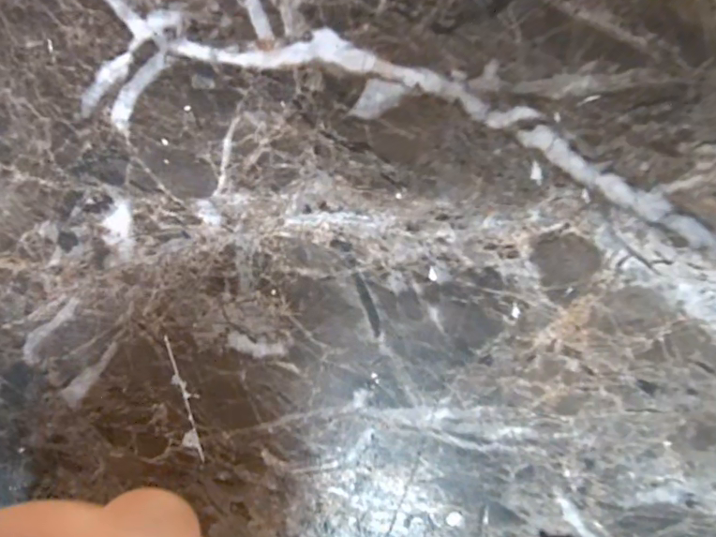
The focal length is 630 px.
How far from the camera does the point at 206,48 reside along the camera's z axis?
15.1cm

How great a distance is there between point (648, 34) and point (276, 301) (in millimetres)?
106

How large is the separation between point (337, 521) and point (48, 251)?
10.5 centimetres

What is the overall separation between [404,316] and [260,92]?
0.06m

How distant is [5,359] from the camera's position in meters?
0.17

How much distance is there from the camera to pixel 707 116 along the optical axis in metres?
0.15

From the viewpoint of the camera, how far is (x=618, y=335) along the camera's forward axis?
6.47 inches

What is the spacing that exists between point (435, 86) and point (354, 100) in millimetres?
19

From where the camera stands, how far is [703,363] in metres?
0.17

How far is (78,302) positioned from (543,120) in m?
0.13

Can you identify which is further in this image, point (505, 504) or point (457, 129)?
point (505, 504)

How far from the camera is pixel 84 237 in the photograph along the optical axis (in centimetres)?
16.3

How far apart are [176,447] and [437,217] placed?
93mm

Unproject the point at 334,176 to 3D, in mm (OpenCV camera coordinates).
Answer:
(-7, -22, 157)

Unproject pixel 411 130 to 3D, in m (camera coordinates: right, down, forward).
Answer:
(0.012, -0.032, 0.154)

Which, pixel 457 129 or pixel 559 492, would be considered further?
pixel 559 492

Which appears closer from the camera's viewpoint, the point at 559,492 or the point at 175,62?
the point at 175,62

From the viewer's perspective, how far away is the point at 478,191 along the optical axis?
15.7cm

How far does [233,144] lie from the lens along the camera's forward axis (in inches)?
6.14

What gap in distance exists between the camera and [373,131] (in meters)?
0.15

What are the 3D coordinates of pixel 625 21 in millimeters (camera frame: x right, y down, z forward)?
(60, -53, 147)
